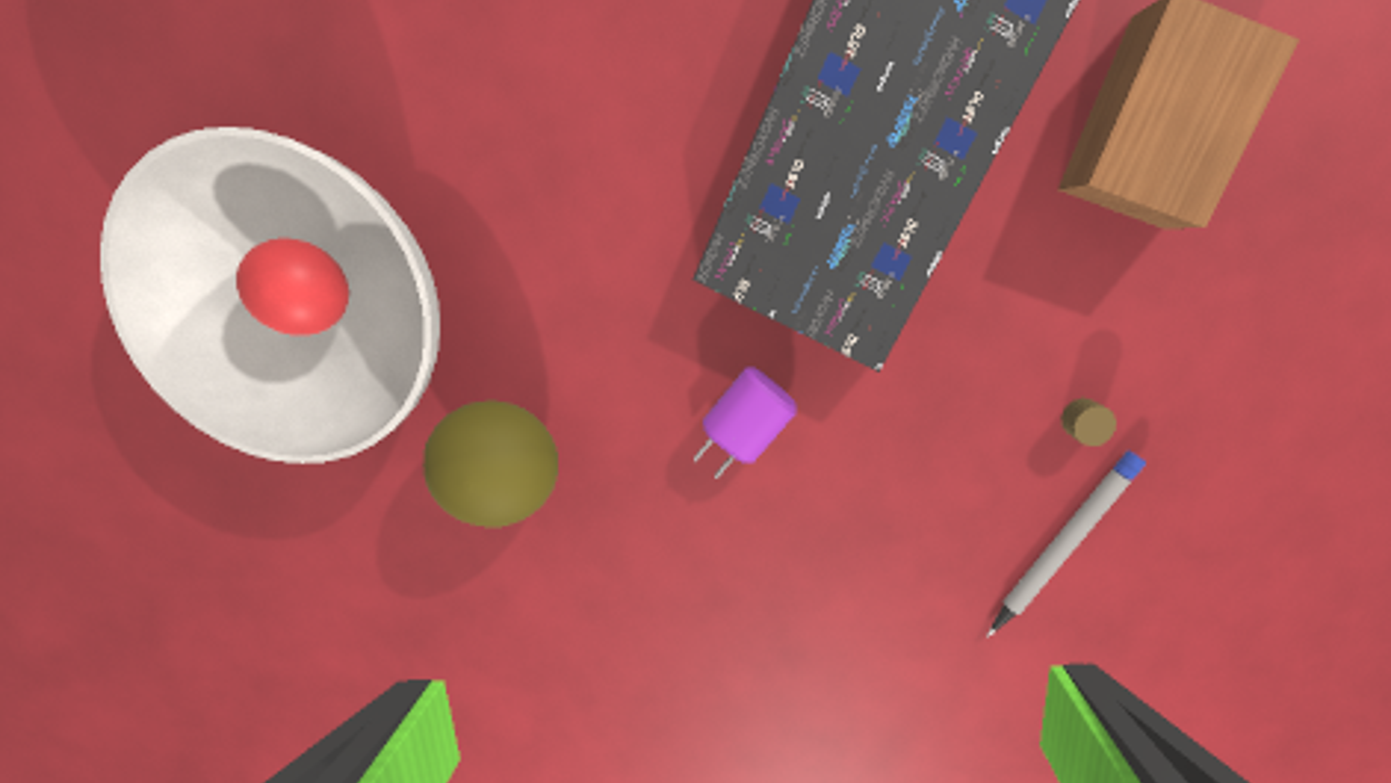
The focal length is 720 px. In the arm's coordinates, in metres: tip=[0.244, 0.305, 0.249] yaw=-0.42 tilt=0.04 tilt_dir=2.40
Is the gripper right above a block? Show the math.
Block: at (1176, 110)
Where the gripper would land: (778, 364)
Offset right in the picture ≈ 0.150 m
Offset up in the picture ≈ 0.098 m
Picture right, in the arm's axes = (cos(yaw), sin(yaw)) = (cos(-0.42), sin(-0.42)) = (0.913, -0.408)
Picture up, in the arm's axes = (-sin(yaw), cos(yaw)) = (0.408, 0.913)
Move = offset right × picture right + offset up × picture up = 0.150 × (0.913, -0.408) + 0.098 × (0.408, 0.913) = (0.177, 0.028) m
New position = tip + move = (0.244, 0.305) + (0.177, 0.028) = (0.421, 0.333) m
Distance to move = √(0.177² + 0.028²) = 0.179 m
Lined up (within 0.02 m)? 0.179 ≥ 0.02, so no
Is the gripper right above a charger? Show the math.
Charger: at (748, 418)
Where the gripper would land: (778, 364)
Offset right in the picture ≈ -0.013 m
Offset up in the picture ≈ -0.019 m
Picture right, in the arm's axes = (cos(yaw), sin(yaw)) = (cos(-0.42), sin(-0.42)) = (0.913, -0.408)
Picture up, in the arm's axes = (-sin(yaw), cos(yaw)) = (0.408, 0.913)
Move = offset right × picture right + offset up × picture up = -0.013 × (0.913, -0.408) + (-0.019) × (0.408, 0.913) = (-0.020, -0.012) m
New position = tip + move = (0.244, 0.305) + (-0.020, -0.012) = (0.224, 0.293) m
Distance to move = √((-0.020)² + (-0.012)²) = 0.023 m
Lined up (within 0.02 m)? 0.023 ≥ 0.02, so no
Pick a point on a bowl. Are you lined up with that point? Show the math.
Bowl: at (199, 314)
Where the gripper would land: (778, 364)
Offset right in the picture ≈ -0.253 m
Offset up in the picture ≈ 0.028 m
Picture right, in the arm's axes = (cos(yaw), sin(yaw)) = (cos(-0.42), sin(-0.42)) = (0.913, -0.408)
Picture up, in the arm's axes = (-sin(yaw), cos(yaw)) = (0.408, 0.913)
Move = offset right × picture right + offset up × picture up = -0.253 × (0.913, -0.408) + 0.028 × (0.408, 0.913) = (-0.220, 0.129) m
New position = tip + move = (0.244, 0.305) + (-0.220, 0.129) = (0.024, 0.434) m
Distance to move = √((-0.220)² + 0.129²) = 0.255 m
Lined up (within 0.02 m)? 0.255 ≥ 0.02, so no
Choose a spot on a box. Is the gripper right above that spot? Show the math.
Box: at (887, 131)
Where the gripper would land: (778, 364)
Offset right in the picture ≈ 0.044 m
Offset up in the picture ≈ 0.094 m
Picture right, in the arm's axes = (cos(yaw), sin(yaw)) = (cos(-0.42), sin(-0.42)) = (0.913, -0.408)
Picture up, in the arm's axes = (-sin(yaw), cos(yaw)) = (0.408, 0.913)
Move = offset right × picture right + offset up × picture up = 0.044 × (0.913, -0.408) + 0.094 × (0.408, 0.913) = (0.079, 0.068) m
New position = tip + move = (0.244, 0.305) + (0.079, 0.068) = (0.323, 0.373) m
Distance to move = √(0.079² + 0.068²) = 0.104 m
Lined up (within 0.02 m)? 0.104 ≥ 0.02, so no
